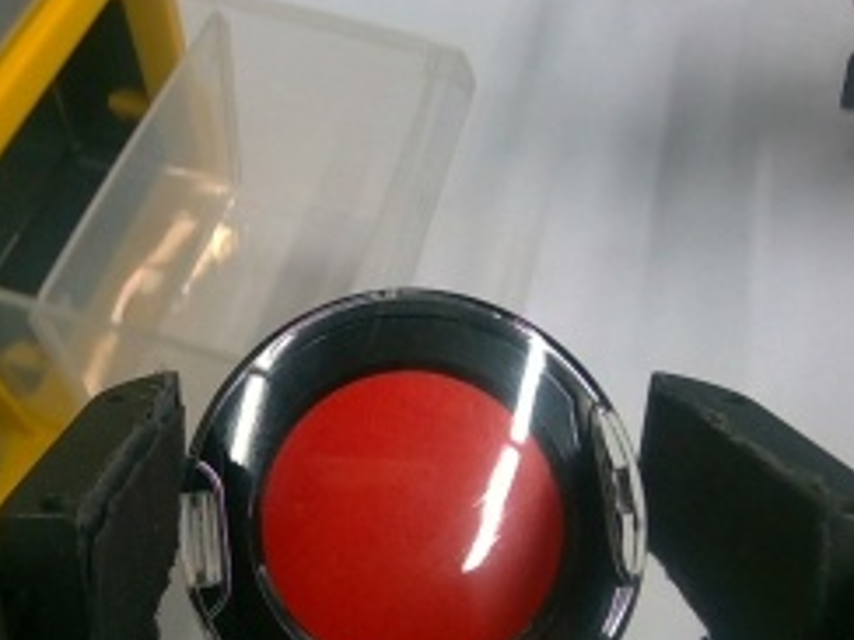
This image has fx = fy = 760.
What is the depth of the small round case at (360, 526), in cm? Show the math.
Actual size ~ 5.1 cm
Endpoints: (187, 526), (642, 526)
Size in the image = 642 - 187 = 455 px
Depth = focal length * actual size / size in the image = 760 * 5.1 / 455 = 8.5 cm
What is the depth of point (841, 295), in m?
0.30
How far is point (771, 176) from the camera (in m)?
0.33
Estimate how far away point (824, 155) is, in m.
0.34
